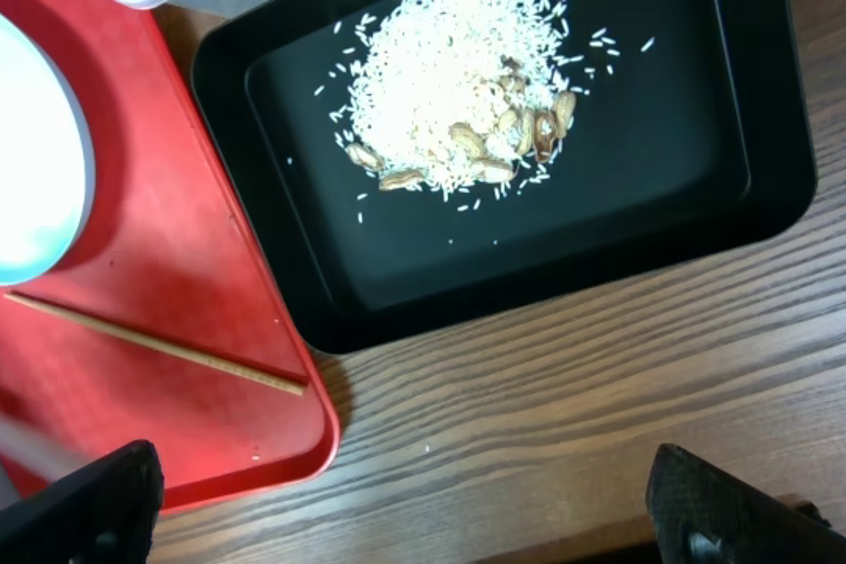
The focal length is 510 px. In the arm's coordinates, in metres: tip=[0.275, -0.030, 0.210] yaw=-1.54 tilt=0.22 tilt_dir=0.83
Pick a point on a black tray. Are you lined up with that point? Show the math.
Black tray: at (682, 171)
Going straight down, the gripper lands at: (463, 239)
Gap right in the image ≈ 0.114 m
Gap up in the image ≈ 0.041 m
Image right, in the arm's axes = (cos(yaw), sin(yaw)) = (cos(-1.54), sin(-1.54)) = (0.031, -1.000)
Image up, in the arm's axes = (-sin(yaw), cos(yaw)) = (1.000, 0.031)
Move = gap right * image right + gap up * image up = 0.114 * (0.031, -1.000) + 0.041 * (1.000, 0.031) = (0.045, -0.113) m
Target = tip + move = (0.275, -0.030) + (0.045, -0.113) = (0.320, -0.143) m
Length of the move = sqrt(0.045^2 + (-0.113)^2) = 0.122 m
Lined up (within 0.02 m)? 0.122 >= 0.02, so no
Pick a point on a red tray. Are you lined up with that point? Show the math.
Red tray: at (163, 271)
Going straight down, the gripper lands at: (463, 239)
Gap right in the image ≈ -0.203 m
Gap up in the image ≈ -0.031 m
Image right, in the arm's axes = (cos(yaw), sin(yaw)) = (cos(-1.54), sin(-1.54)) = (0.031, -1.000)
Image up, in the arm's axes = (-sin(yaw), cos(yaw)) = (1.000, 0.031)
Move = gap right * image right + gap up * image up = -0.203 * (0.031, -1.000) + (-0.031) * (1.000, 0.031) = (-0.037, 0.202) m
Target = tip + move = (0.275, -0.030) + (-0.037, 0.202) = (0.238, 0.172) m
Length of the move = sqrt((-0.037)^2 + 0.202^2) = 0.205 m
Lined up (within 0.02 m)? 0.205 >= 0.02, so no
